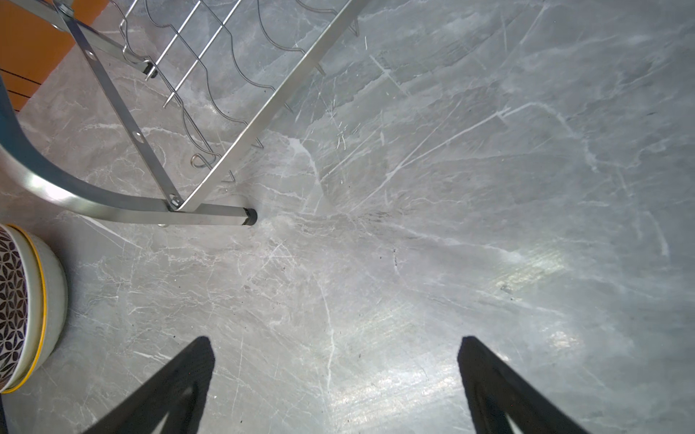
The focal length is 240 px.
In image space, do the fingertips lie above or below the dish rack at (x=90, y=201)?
Below
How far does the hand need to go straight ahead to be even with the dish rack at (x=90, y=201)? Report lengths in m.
0.054 metres
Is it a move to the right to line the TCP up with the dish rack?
No
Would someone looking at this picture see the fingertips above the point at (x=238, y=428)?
Yes
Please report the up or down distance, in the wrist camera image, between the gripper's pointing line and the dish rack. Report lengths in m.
0.035 metres up
